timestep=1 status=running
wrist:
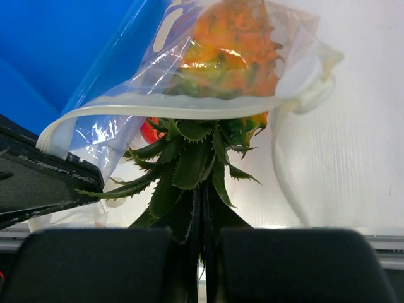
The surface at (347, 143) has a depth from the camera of 31.0 cm.
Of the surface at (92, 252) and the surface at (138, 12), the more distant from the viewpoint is the surface at (138, 12).
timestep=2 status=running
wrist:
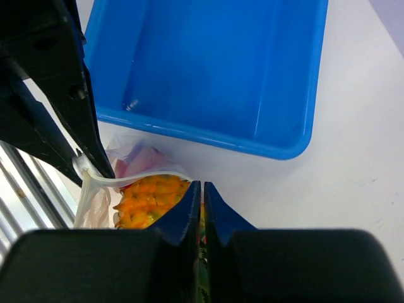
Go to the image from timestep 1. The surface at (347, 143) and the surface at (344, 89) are 6.8 cm apart.
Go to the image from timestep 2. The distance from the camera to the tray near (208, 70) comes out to 44.3 cm.
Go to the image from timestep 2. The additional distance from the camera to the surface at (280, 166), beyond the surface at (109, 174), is 29.5 cm.
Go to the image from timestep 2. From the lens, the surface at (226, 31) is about 45.7 cm away.
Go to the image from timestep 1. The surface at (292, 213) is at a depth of 33.1 cm.
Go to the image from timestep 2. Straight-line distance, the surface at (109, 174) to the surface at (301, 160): 39.1 cm.
